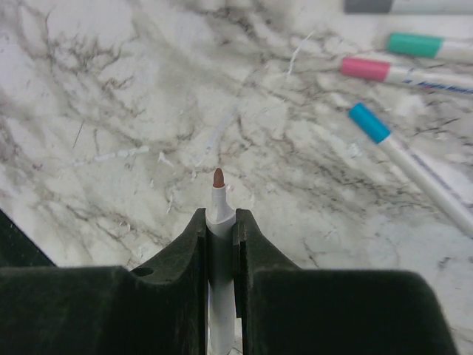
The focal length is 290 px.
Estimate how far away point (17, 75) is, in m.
0.303
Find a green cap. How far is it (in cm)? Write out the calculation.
Location: (412, 44)
Edge pixels: (414, 54), (416, 35)
Apparent size = √((416 − 414)² + (54 − 35)²) = 19 px
Actual size ≈ 1.2 cm
Distance from the camera = focal length × actual size ÷ apparent size = 290 × 1.2 ÷ 19 = 18.3 cm
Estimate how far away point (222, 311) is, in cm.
13.5
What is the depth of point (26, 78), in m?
0.300
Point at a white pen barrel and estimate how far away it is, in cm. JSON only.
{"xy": [411, 164], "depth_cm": 20.0}
